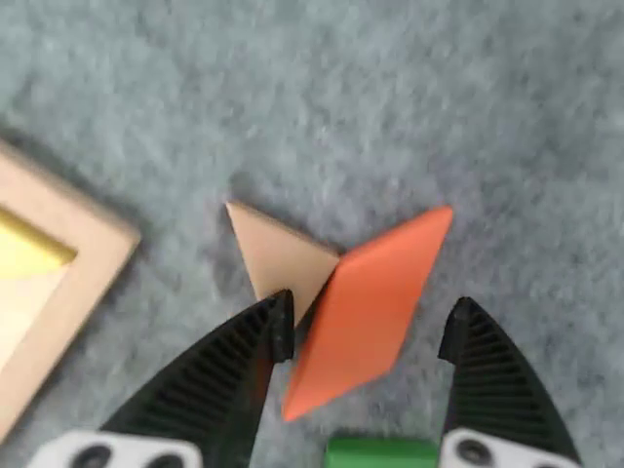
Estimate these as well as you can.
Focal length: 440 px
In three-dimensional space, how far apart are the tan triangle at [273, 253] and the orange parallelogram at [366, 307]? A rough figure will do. 0.03 m
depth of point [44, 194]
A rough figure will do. 0.11 m
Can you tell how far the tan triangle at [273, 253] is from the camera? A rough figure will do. 0.12 m
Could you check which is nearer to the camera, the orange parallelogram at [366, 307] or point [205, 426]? Point [205, 426]
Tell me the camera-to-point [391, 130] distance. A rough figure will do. 0.12 m
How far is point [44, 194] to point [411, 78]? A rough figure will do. 0.10 m
